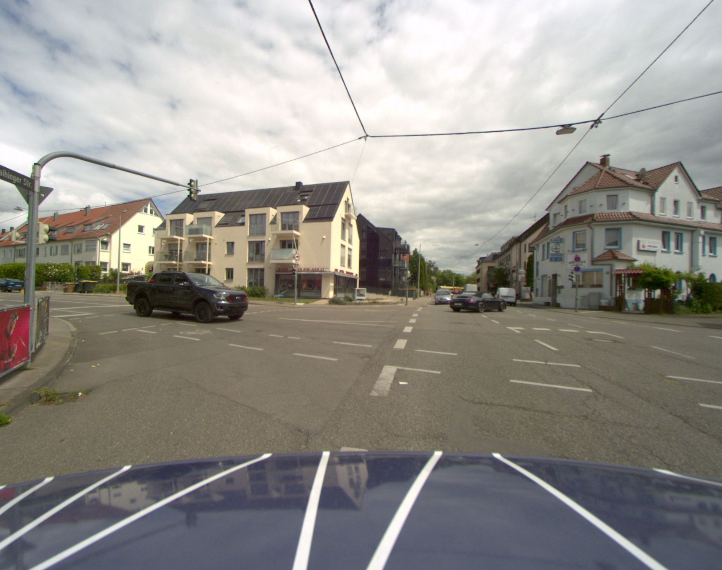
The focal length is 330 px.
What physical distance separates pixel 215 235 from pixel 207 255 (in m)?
2.33

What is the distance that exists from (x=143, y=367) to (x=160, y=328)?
195 inches

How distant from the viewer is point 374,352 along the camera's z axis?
783 cm

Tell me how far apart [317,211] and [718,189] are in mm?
39687

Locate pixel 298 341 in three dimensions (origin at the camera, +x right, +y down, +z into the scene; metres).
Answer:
(-1.80, 1.57, 9.11)

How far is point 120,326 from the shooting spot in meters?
10.4

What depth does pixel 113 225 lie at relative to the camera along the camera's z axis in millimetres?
43576

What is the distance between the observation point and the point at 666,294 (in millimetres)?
25544

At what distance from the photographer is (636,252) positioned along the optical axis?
95.9ft

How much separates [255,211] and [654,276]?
107ft

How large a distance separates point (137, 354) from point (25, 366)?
2088 mm

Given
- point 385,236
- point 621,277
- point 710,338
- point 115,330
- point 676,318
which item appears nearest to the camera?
point 115,330

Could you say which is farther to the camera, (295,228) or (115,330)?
(295,228)

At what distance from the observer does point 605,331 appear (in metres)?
13.3

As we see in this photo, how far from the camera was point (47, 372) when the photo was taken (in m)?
5.18

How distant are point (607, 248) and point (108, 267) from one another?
55.9 m

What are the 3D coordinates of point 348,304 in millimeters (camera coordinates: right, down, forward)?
(-1211, 1550, 26813)

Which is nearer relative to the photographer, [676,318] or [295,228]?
[676,318]

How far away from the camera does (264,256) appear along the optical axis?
3293 cm

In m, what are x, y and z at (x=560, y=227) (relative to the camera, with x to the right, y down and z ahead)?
(17.72, -5.24, 32.20)

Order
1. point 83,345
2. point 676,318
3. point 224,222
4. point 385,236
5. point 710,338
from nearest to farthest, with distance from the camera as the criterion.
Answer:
point 83,345 < point 710,338 < point 676,318 < point 224,222 < point 385,236

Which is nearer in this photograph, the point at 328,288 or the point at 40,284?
the point at 328,288

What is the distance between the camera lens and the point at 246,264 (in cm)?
3287
